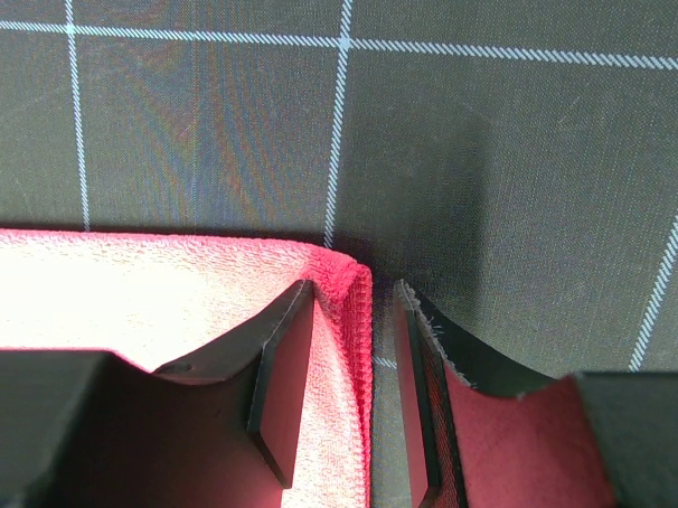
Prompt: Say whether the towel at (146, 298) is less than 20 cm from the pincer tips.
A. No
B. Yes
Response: B

